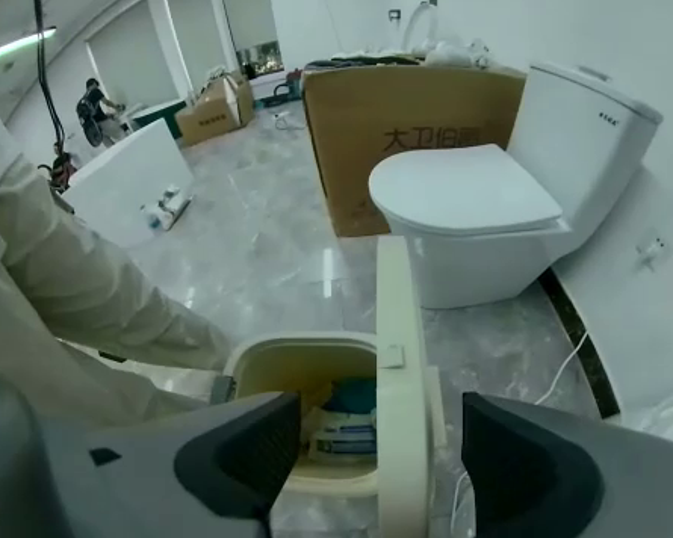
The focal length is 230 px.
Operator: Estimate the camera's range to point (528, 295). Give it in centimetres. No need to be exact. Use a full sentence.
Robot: The z-distance from the camera to point (528, 295) is 67 centimeters.
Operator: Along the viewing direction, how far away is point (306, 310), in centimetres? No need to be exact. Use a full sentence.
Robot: From the viewpoint of this photo, point (306, 310) is 81 centimeters away.
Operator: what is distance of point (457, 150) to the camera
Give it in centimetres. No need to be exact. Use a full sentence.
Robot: The camera's distance to point (457, 150) comes out to 56 centimeters.
